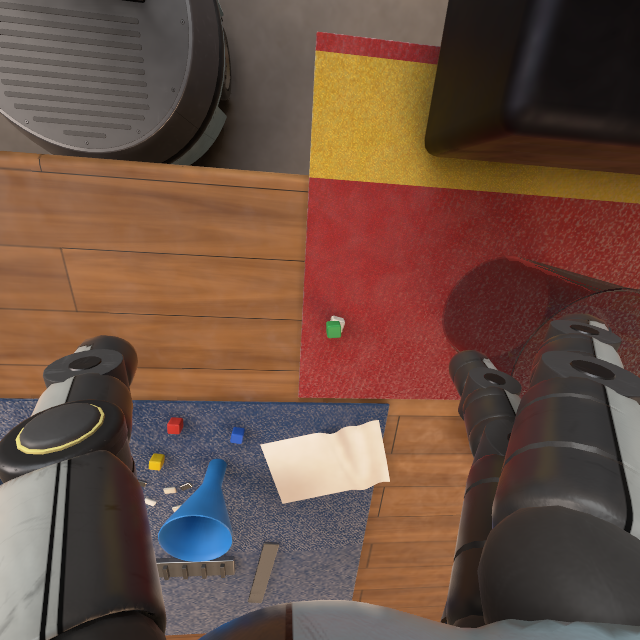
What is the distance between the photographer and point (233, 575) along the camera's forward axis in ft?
2.231

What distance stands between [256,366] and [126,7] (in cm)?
80.6

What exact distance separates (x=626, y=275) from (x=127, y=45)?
1.051m

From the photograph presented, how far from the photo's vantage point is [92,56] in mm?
659

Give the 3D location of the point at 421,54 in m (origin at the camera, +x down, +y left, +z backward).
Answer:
(-0.298, -0.114, -0.338)

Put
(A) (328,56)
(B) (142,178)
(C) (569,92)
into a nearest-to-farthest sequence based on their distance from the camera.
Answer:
1. (C) (569,92)
2. (A) (328,56)
3. (B) (142,178)

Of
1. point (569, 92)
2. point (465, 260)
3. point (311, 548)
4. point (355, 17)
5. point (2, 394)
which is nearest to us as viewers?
point (569, 92)

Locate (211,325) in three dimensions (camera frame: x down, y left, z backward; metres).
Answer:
(0.008, 0.163, -0.452)

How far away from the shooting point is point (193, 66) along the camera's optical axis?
2.245 feet

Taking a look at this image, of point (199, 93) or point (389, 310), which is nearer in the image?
point (389, 310)

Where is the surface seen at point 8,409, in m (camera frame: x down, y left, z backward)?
(0.141, 0.492, -0.476)

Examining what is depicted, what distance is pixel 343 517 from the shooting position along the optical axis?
2.063 feet

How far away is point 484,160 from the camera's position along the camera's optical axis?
368 mm

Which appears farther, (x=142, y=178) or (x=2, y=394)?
(x=2, y=394)

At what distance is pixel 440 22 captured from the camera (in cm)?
91.3

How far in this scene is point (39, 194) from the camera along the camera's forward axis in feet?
1.215

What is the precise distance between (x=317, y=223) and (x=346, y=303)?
0.122 m

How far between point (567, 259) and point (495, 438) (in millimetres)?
480

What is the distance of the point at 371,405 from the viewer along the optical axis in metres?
0.521

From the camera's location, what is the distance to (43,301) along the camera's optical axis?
1.382ft

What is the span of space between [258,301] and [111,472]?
37.3 cm

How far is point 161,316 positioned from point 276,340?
171 millimetres

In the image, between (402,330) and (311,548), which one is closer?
(402,330)
